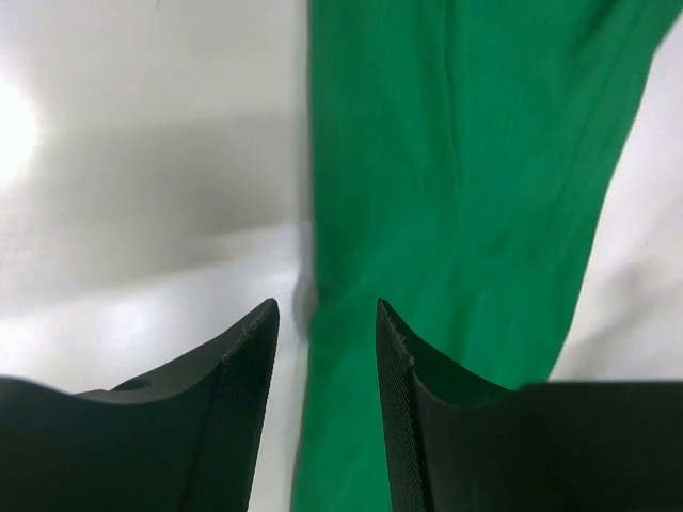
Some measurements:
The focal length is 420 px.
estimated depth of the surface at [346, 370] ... 213 mm.
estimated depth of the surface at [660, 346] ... 441 mm.
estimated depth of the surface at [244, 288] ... 174 mm.
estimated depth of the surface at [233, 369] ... 87 mm.
